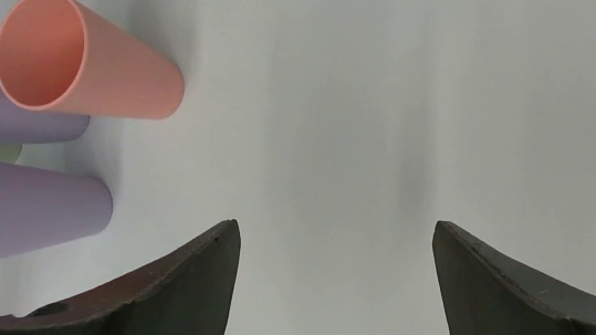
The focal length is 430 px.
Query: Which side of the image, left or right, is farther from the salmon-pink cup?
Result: Right
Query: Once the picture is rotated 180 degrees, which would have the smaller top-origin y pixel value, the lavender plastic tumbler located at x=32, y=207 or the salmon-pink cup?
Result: The lavender plastic tumbler
